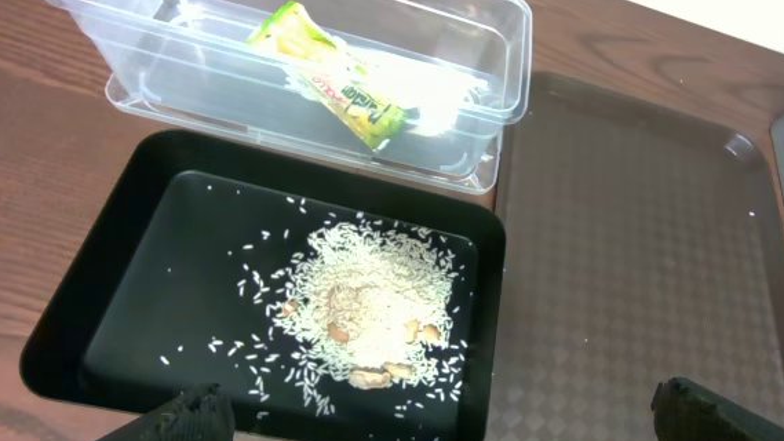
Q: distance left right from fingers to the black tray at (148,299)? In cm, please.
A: From here, 20.0 cm left.
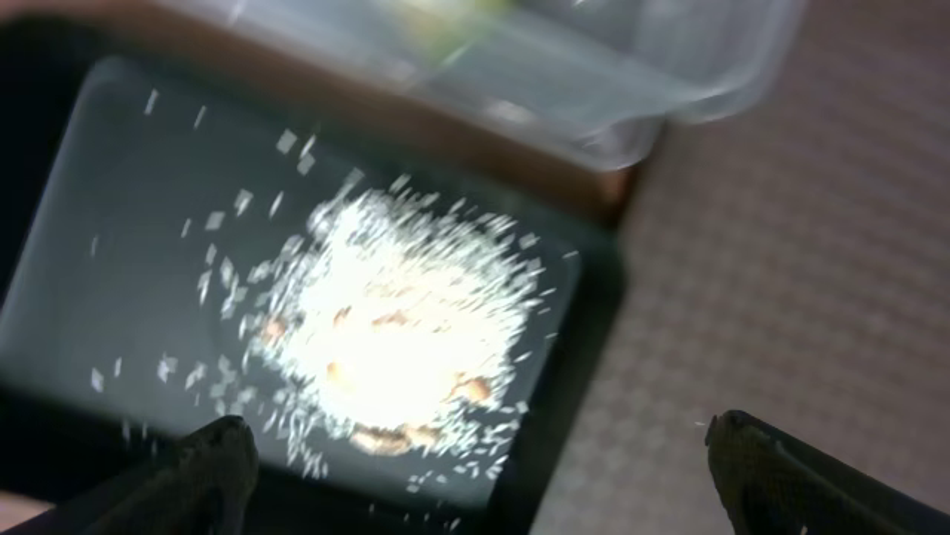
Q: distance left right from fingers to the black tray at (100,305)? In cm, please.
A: From here, 17.5 cm left.
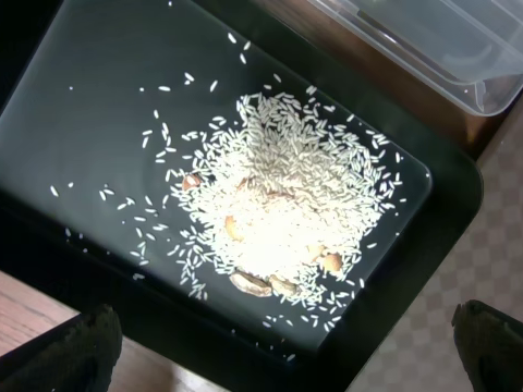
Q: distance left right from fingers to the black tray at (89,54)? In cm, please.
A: From here, 11.3 cm left.
